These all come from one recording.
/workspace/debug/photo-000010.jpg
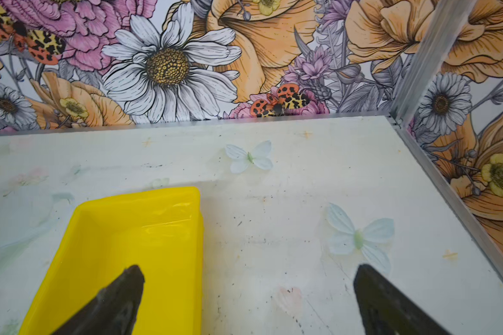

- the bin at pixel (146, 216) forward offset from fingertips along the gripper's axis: 20.0 cm
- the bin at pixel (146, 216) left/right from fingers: Left by 15.8 cm
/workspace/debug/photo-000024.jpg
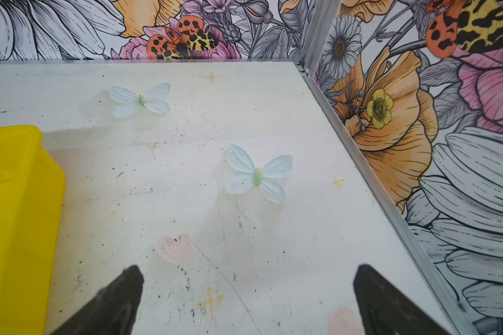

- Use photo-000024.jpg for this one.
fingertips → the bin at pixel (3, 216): 20.6 cm
